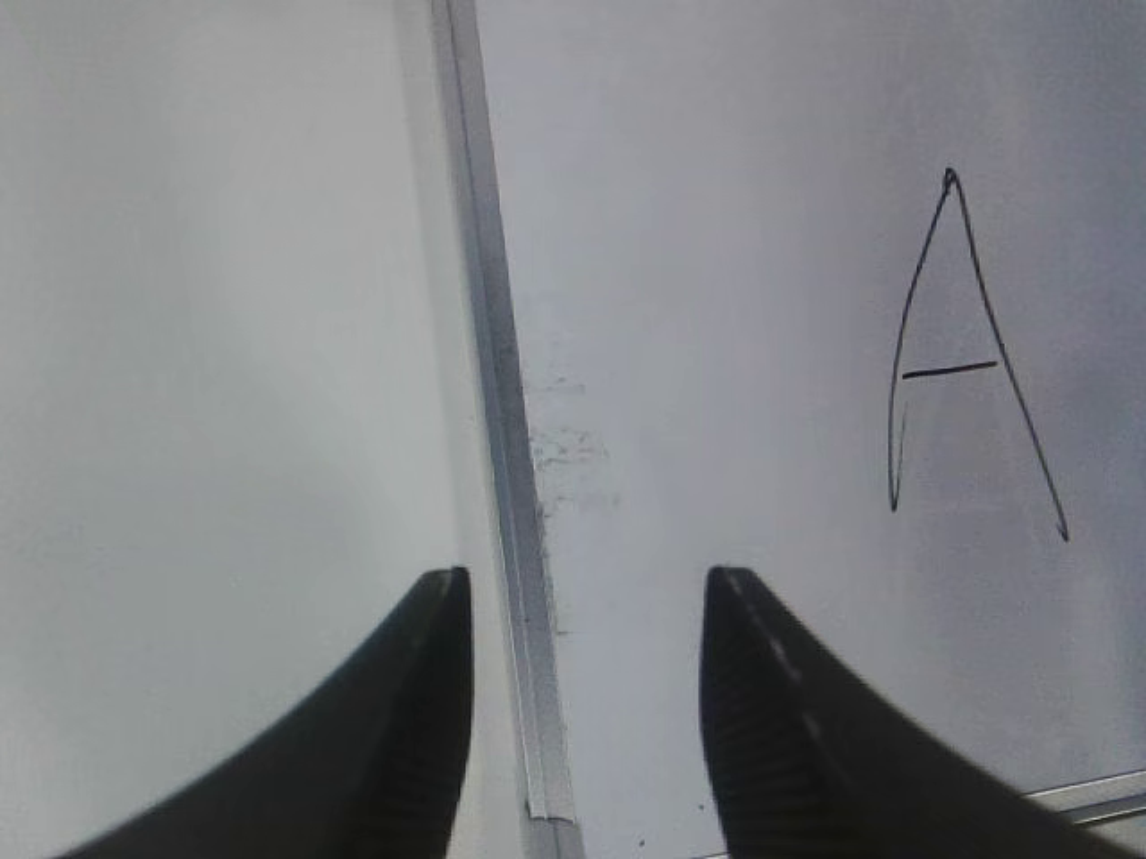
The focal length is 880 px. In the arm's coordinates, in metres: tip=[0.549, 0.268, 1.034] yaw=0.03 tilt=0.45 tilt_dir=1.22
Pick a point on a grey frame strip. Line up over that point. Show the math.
Grey frame strip: at (455, 34)
Where the gripper would land: (476, 510)
Gap right in the picture ≈ -0.011 m
Gap up in the picture ≈ 0.195 m
Picture right, in the arm's axes = (cos(yaw), sin(yaw)) = (cos(0.03), sin(0.03)) = (1.000, 0.030)
Picture up, in the arm's axes = (-sin(yaw), cos(yaw)) = (-0.030, 1.000)
Move = gap right × picture right + gap up × picture up = -0.011 × (1.000, 0.030) + 0.195 × (-0.030, 1.000) = (-0.017, 0.195) m
Target = tip + move = (0.549, 0.268) + (-0.017, 0.195) = (0.532, 0.463) m
Distance to move = √((-0.017)² + 0.195²) = 0.196 m
Lined up already (within 0.02 m)? 0.196 ≥ 0.02, so no
